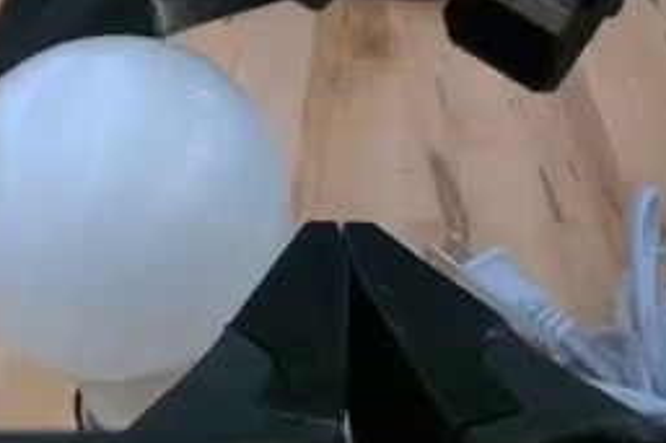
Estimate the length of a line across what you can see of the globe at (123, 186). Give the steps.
Physical span ≈ 5.6 cm
Endpoints: (5, 344), (212, 68)
Span in pixels = sqrt((212 - 5)^2 + (344 - 68)^2) = 345 px
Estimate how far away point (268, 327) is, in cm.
7.3
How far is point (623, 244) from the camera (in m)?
0.31
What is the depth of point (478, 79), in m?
0.41
